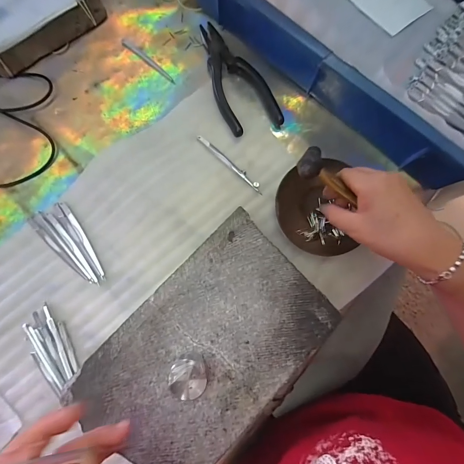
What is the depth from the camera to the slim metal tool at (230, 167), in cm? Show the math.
Edge pixels: (197, 136), (259, 189)
Physical span across the view ≈ 10.1 cm
Apparent span = √((259 - 197)² + (189 - 136)²) = 82 px
Focal length ≈ 280 px
Distance from the camera = focal length × physical span / apparent span = 280 × 10.1 / 82 = 34.5 cm
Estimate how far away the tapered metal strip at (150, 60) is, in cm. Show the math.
Edge pixels: (122, 40), (174, 81)
Physical span across the view ≈ 8.8 cm
Apparent span = √((174 - 122)² + (81 - 40)²) = 66 px
Distance from the camera = focal length × physical span / apparent span = 280 × 8.8 / 66 = 37.3 cm
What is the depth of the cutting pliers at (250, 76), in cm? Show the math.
Edge pixels: (200, 24), (279, 129)
Physical span across the view ≈ 16.8 cm
Apparent span = √((279 - 200)² + (129 - 24)²) = 131 px
Distance from the camera = focal length × physical span / apparent span = 280 × 16.8 / 131 = 35.9 cm
